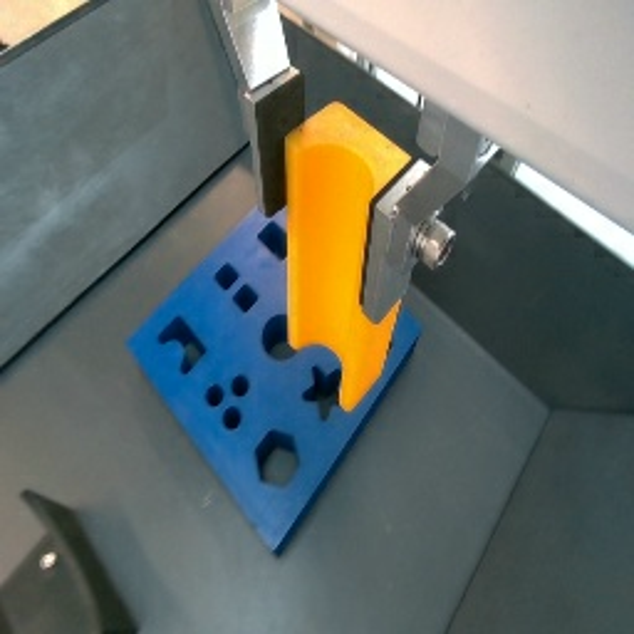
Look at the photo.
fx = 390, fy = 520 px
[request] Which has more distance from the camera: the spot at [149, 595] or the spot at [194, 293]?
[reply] The spot at [194, 293].
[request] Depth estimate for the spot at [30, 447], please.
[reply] About 421 mm.
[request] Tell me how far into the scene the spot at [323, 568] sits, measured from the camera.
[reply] About 376 mm.
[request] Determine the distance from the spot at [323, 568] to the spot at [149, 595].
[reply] About 167 mm.
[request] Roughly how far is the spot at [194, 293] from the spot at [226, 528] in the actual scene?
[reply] About 193 mm.
